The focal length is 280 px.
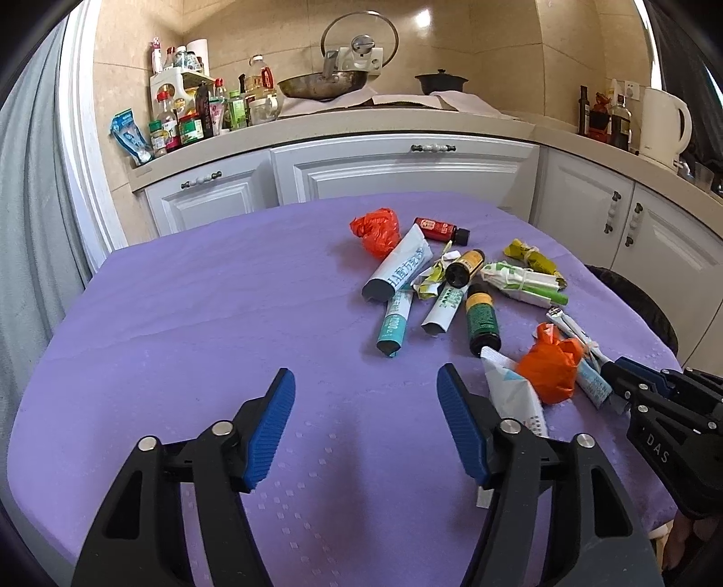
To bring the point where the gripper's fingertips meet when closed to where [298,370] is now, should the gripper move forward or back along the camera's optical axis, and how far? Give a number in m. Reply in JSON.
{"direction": "forward", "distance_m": 0.057}

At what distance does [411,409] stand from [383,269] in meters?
0.120

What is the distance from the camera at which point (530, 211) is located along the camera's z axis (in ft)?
2.609

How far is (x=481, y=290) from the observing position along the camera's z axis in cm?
21.8

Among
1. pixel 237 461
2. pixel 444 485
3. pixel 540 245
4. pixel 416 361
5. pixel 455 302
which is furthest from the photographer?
pixel 540 245

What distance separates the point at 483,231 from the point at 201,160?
2.169 feet

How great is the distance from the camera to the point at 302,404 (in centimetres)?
16.5

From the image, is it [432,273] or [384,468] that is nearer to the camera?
[384,468]

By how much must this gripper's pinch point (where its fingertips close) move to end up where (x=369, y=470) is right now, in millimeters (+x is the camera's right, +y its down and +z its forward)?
(2, 55, -1)

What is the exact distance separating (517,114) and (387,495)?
49.46 inches

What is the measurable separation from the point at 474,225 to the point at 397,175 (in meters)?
0.360

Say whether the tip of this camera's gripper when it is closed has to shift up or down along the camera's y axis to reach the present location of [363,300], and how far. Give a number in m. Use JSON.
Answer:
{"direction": "up", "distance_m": 0.037}

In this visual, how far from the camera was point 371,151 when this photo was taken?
596mm

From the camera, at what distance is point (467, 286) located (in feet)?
0.780

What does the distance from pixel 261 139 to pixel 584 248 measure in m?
0.925

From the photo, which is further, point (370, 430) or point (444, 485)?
point (370, 430)

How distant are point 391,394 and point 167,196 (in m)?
0.766

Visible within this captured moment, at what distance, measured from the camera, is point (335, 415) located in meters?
0.159

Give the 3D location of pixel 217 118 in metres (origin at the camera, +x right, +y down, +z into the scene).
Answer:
(-0.434, -0.542, 0.592)

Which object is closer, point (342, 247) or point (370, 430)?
point (370, 430)

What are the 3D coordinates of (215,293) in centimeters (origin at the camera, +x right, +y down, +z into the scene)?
(-16.4, -1.1, 27.2)

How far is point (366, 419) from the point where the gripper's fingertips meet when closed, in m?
0.043

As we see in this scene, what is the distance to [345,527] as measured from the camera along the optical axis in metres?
0.104

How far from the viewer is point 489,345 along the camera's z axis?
0.579ft

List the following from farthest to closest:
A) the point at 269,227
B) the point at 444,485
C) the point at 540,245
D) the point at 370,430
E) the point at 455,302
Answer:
the point at 269,227, the point at 540,245, the point at 455,302, the point at 370,430, the point at 444,485

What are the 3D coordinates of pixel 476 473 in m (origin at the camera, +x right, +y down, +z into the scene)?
(0.032, 0.049, 0.064)

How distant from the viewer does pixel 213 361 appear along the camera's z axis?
19.6cm
